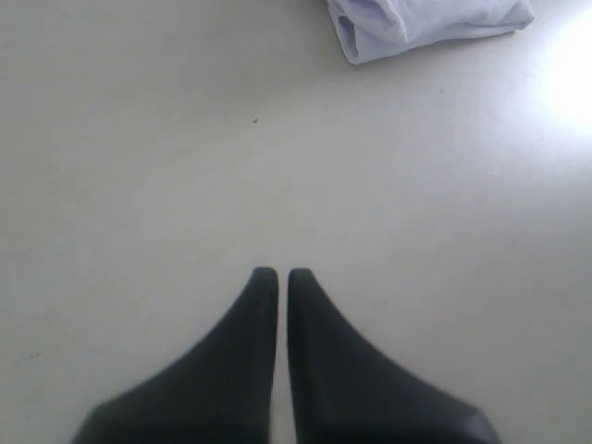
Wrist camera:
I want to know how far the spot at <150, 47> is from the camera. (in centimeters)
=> 26.4cm
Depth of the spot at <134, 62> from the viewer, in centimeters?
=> 25.7cm
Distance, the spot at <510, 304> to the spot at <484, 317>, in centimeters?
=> 2.5cm
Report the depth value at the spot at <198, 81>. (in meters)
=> 0.268m
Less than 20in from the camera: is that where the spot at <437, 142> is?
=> yes
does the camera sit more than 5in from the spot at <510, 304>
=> yes
